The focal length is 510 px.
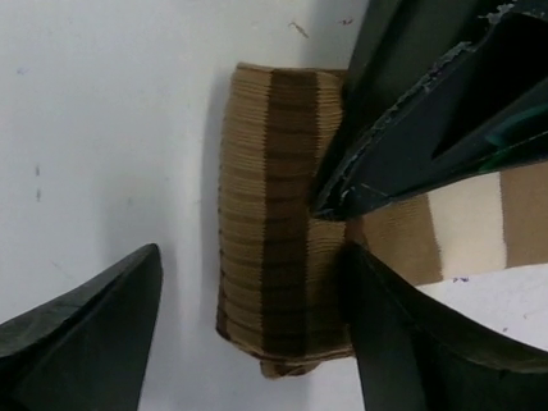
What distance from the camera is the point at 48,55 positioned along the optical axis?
0.139 metres

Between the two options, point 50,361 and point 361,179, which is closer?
point 50,361

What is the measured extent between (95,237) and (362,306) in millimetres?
88

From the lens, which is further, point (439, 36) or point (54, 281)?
point (54, 281)

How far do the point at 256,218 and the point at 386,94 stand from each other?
4.9 centimetres

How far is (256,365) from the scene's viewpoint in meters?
0.188

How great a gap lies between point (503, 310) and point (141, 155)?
0.486ft

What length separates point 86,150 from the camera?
150mm

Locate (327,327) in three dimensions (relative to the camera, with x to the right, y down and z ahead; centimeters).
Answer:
(1.5, 3.5, 14.7)

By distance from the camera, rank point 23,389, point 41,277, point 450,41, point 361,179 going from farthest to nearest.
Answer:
point 41,277
point 361,179
point 450,41
point 23,389

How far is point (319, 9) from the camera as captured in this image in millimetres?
146

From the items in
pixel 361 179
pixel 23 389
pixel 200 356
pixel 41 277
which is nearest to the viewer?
pixel 23 389

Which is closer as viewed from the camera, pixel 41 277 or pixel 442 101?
pixel 442 101

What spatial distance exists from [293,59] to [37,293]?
0.111 metres

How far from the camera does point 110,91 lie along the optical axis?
145 millimetres

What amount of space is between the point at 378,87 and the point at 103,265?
104 mm

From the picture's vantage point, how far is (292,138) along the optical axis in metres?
0.134

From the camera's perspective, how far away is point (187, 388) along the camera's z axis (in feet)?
0.612

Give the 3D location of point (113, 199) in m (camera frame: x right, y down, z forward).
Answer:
(-0.050, -0.002, 0.157)

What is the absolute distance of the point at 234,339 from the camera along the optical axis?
148mm

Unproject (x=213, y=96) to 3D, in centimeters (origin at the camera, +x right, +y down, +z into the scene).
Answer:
(-1.8, -3.3, 15.0)

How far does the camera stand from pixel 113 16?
138mm

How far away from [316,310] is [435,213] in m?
0.057
